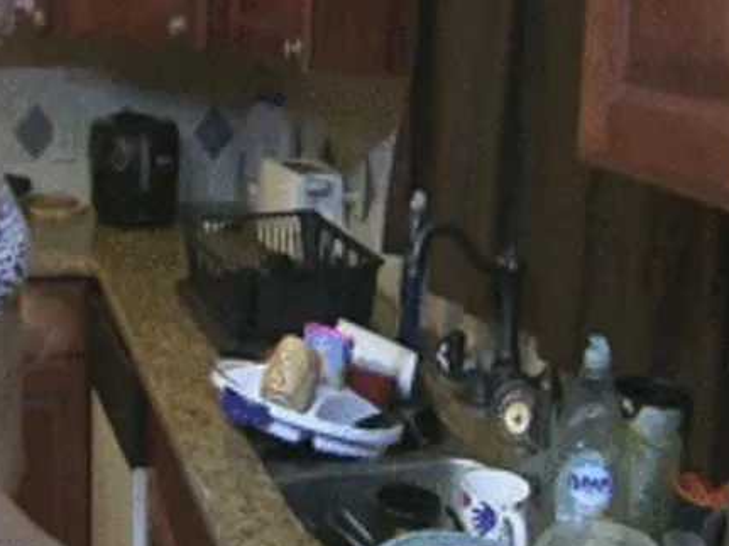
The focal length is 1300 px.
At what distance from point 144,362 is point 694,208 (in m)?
0.98

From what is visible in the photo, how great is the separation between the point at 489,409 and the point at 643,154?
2.93ft

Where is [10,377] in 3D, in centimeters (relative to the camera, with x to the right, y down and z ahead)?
(-45, 13, 163)

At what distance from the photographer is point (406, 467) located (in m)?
1.76

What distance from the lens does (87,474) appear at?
2752 millimetres

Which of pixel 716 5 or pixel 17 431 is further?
pixel 17 431

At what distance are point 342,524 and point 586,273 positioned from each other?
1.50ft

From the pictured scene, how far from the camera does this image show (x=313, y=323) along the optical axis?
83.7 inches

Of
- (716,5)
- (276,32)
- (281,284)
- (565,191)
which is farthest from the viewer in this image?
(276,32)

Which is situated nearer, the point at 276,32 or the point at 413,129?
the point at 413,129

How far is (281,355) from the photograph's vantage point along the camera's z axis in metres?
1.77

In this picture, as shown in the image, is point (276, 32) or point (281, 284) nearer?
point (281, 284)

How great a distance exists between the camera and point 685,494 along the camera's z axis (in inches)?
54.4

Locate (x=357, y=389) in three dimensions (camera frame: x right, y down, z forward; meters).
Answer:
(-0.01, 0.17, 1.89)

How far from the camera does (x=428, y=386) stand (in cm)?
202

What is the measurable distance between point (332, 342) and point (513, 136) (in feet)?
1.30

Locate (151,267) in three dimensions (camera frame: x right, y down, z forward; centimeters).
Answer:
(-45, -1, 272)

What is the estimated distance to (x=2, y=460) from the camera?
1.62m

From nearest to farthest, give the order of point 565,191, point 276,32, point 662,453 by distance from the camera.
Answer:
point 662,453, point 565,191, point 276,32

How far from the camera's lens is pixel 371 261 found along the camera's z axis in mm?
2197

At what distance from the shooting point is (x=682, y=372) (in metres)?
1.50

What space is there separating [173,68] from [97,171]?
399 mm

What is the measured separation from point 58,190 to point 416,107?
1352 millimetres
